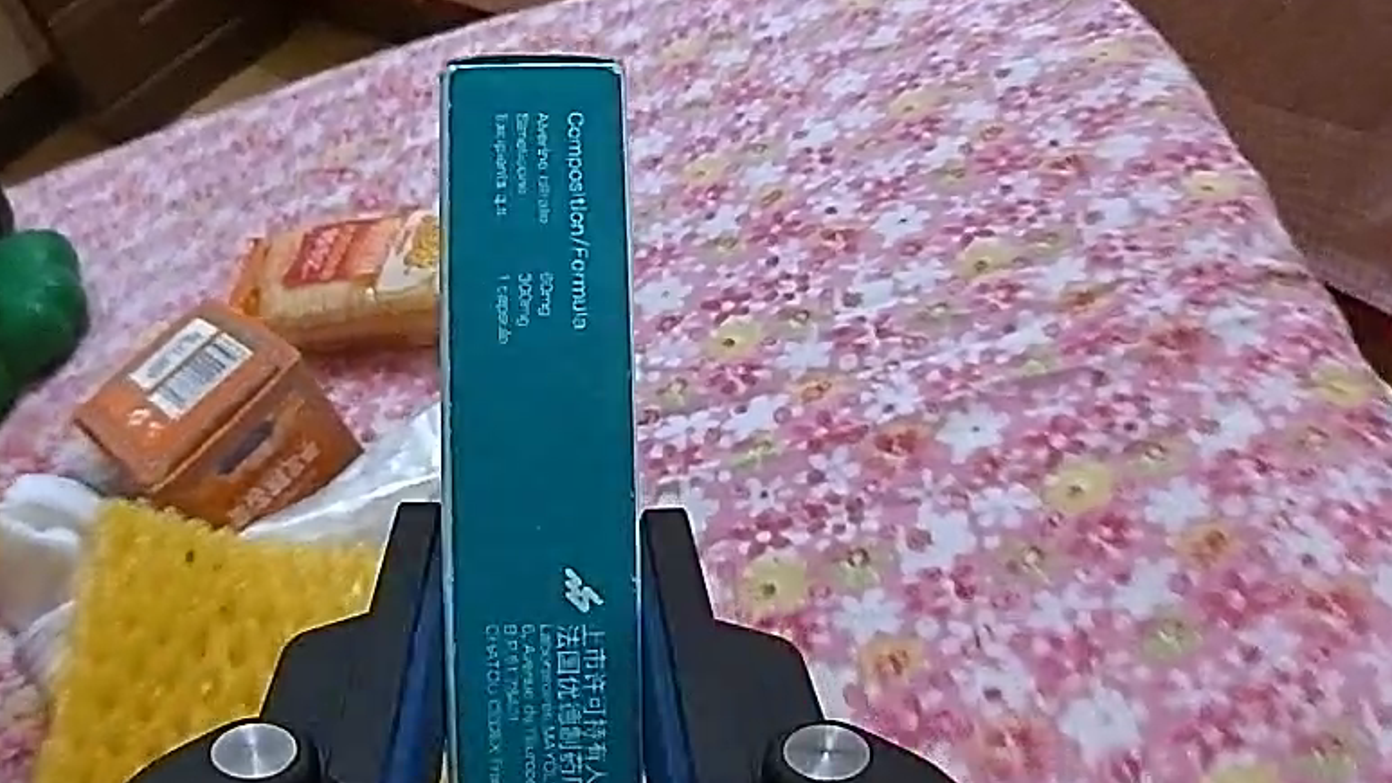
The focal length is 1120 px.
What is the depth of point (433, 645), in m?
0.100
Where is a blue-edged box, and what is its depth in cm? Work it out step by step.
Pixel: (532, 168)
Endpoints: (444, 488), (635, 484)
Apparent size = sqrt((635 - 444)**2 + (488 - 484)**2) = 191 px
Actual size ~ 1.8 cm
Distance from the camera = focal length * actual size / apparent size = 1120 * 1.8 / 191 = 10.6 cm
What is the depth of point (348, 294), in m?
0.291
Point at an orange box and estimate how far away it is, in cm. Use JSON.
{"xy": [220, 420], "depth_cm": 22.1}
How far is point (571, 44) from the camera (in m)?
0.394
